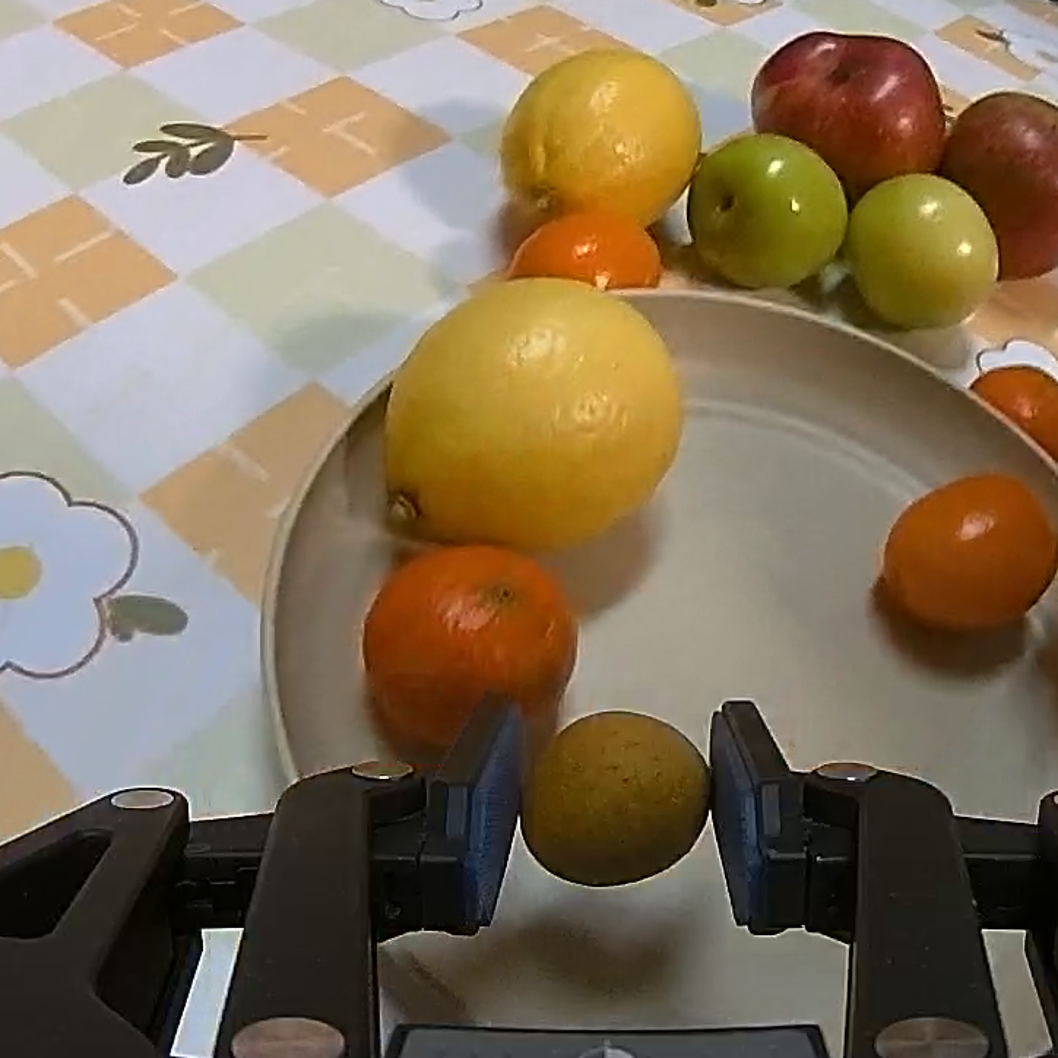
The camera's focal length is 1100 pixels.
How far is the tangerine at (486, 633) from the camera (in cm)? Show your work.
True span ≈ 3.9 cm
Endpoints: (367, 685), (566, 600)
Span in the image = sqrt((566 - 367)^2 + (685 - 600)^2) = 216 px
Depth = focal length * true span / span in the image = 1100 * 3.9 / 216 = 19.9 cm
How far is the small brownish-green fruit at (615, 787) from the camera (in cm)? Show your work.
True span ≈ 2.4 cm
Endpoints: (615, 712), (615, 884)
Span in the image = 884 - 712 = 172 px
Depth = focal length * true span / span in the image = 1100 * 2.4 / 172 = 15.3 cm
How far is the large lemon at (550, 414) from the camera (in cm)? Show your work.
True span ≈ 5.9 cm
Endpoints: (389, 398), (680, 428)
Span in the image = sqrt((680 - 389)^2 + (428 - 398)^2) = 293 px
Depth = focal length * true span / span in the image = 1100 * 5.9 / 293 = 22.2 cm
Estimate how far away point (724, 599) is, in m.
0.243
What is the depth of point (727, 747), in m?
0.134
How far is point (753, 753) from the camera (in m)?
0.127
